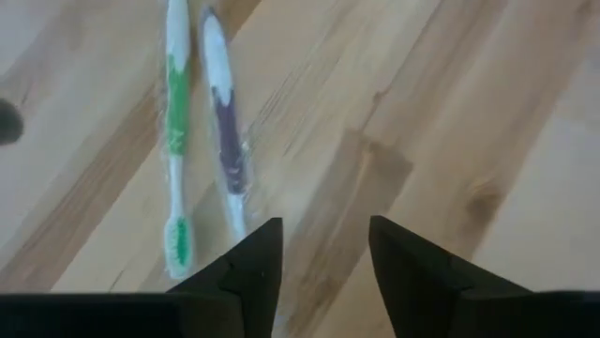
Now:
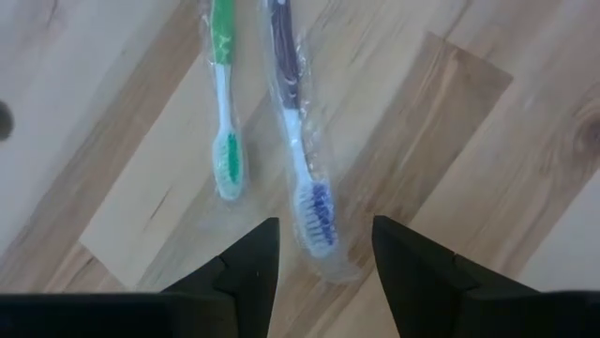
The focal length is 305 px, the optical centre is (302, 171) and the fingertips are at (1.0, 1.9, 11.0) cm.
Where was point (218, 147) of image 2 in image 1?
[169, 232]
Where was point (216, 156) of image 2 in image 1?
[166, 239]
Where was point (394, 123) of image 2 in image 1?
[322, 204]
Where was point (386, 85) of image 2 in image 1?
[315, 172]
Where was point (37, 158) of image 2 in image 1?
out of view
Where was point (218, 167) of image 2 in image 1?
[169, 250]
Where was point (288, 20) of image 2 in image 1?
[231, 119]
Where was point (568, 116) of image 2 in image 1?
[458, 194]
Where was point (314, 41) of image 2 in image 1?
[255, 134]
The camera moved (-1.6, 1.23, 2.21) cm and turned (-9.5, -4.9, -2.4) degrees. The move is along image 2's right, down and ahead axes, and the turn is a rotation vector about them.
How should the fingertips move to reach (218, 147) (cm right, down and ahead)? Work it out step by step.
Same point in image 1: (169, 232)
Lens distortion: small
With the camera's turn undone = (169, 232) rotated by (9.5, 4.9, 2.4) degrees = (200, 175)
Parallax in y = 175 − 147 = 28 px
Pixels from centre = 175 − 171 = 4 px
Depth = (focal length × move down − pixels from centre × move ahead) ÷ parallax = (305 × 1.23 − 4 × 2.21) ÷ 28 = (375.15 − 8.84) ÷ 28 = 366.31 ÷ 28 = 13.1 cm
Right of the camera = (x − centre x) × depth ÷ focal length = (218 − 302) × 13.1 ÷ 305 = -3.6 cm
Down from the camera = (y − centre y) × depth ÷ focal length = (147 − 171) × 13.1 ÷ 305 = -1.0 cm
From the fingertips = (right, down, depth) − fingertips = (-3.6, -1.0, 13.1) − (1.0, 1.9, 11.0) = (-4.6, -2.9, 2.1) cm
Between the fingers? no
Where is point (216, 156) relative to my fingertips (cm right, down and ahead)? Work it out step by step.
Same point in image 1: (166, 239)
Lens distortion: small
With the camera's turn undone = (166, 239) rotated by (9.5, 4.9, 2.4) degrees = (197, 181)
Parallax in y = 181 − 156 = 25 px
Pixels from centre = 181 − 171 = 10 px
Depth = (focal length × move down − pixels from centre × move ahead) ÷ parallax = (305 × 1.23 − 10 × 2.21) ÷ 25 = (375.15 − 22.1) ÷ 25 = 353.05 ÷ 25 = 14.1 cm
Right of the camera = (x − centre x) × depth ÷ focal length = (216 − 302) × 14.1 ÷ 305 = -4.0 cm
Down from the camera = (y − centre y) × depth ÷ focal length = (156 − 171) × 14.1 ÷ 305 = -0.7 cm
From the fingertips = (right, down, depth) − fingertips = (-4.0, -0.7, 14.1) − (1.0, 1.9, 11.0) = (-5.0, -2.6, 3.1) cm
Between the fingers? no
